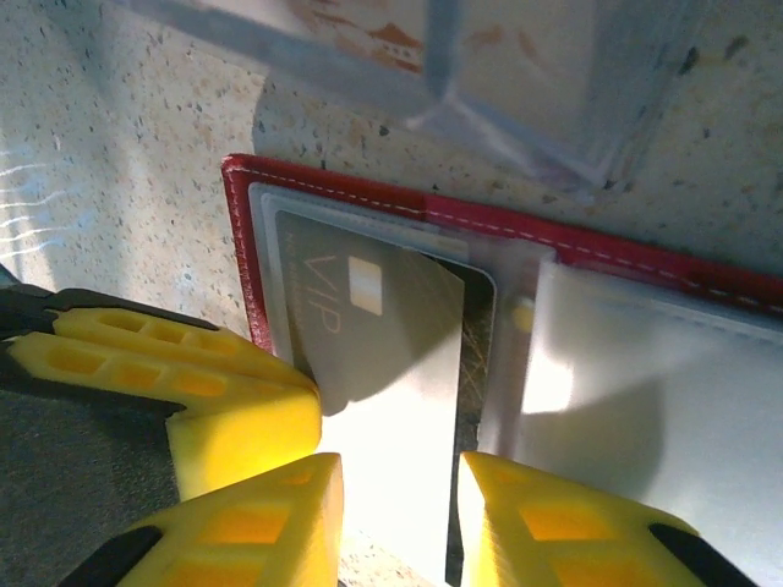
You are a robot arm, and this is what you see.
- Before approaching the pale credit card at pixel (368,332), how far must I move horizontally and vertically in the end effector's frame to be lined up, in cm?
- left by 0.7cm; up by 2.2cm
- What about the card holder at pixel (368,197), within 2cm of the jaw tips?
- no
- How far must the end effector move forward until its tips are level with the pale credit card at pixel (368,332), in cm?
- 1.8cm
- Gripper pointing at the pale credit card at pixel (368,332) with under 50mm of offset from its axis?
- yes
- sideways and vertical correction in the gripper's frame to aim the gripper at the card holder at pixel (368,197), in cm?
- left by 0.6cm; up by 4.9cm
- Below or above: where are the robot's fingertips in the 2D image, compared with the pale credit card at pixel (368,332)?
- below
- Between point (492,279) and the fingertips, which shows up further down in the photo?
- the fingertips
